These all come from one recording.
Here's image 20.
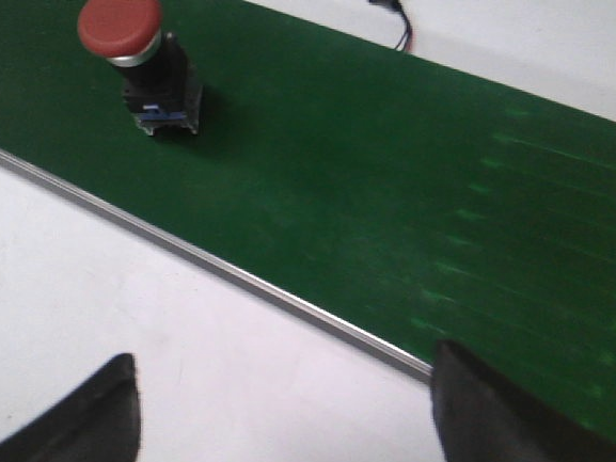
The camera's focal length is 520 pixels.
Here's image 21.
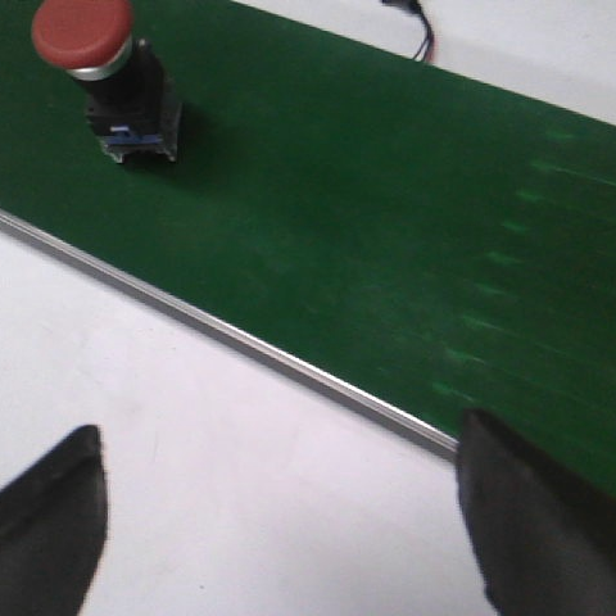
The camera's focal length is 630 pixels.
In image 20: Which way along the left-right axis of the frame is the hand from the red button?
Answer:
Right.
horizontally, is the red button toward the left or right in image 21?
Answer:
Left.
